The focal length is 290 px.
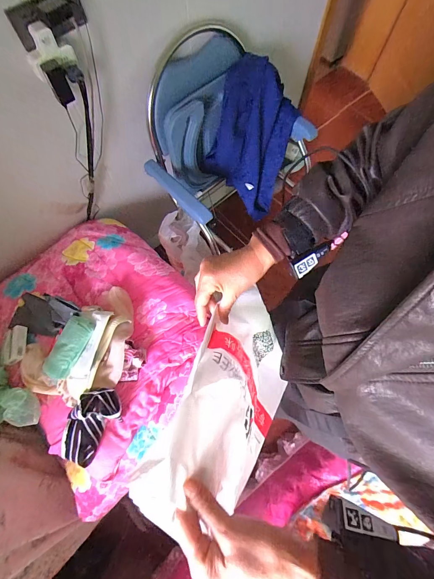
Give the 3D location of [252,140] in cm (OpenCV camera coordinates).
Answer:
(12.7, -52.7, 101.9)

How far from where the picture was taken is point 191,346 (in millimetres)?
814

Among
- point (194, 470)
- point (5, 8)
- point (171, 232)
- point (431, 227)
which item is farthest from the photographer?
point (171, 232)

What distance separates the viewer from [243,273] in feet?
1.354

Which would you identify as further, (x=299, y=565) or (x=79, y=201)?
(x=79, y=201)

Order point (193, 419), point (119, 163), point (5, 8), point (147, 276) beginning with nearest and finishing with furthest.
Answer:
1. point (193, 419)
2. point (5, 8)
3. point (147, 276)
4. point (119, 163)

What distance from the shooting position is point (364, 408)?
23.5 cm

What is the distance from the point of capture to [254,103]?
94.8 centimetres

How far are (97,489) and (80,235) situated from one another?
731 millimetres

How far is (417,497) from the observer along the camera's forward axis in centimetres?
19.7

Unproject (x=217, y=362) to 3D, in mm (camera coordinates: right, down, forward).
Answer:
(0, 102, 405)

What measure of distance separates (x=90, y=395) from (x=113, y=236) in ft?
1.630

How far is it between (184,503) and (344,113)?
6.582ft

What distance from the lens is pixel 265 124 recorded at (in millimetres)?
994

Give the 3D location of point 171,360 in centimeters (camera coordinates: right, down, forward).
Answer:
(-12.5, 19.3, 78.8)

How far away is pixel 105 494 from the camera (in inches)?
28.14

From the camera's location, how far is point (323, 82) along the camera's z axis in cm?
185.3

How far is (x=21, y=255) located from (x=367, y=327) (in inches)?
43.18

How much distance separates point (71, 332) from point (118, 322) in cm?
12.0

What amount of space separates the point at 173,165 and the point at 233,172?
9.00 inches

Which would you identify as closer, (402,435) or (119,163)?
(402,435)

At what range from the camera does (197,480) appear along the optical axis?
0.290 meters

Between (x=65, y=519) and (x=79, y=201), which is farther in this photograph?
(x=79, y=201)
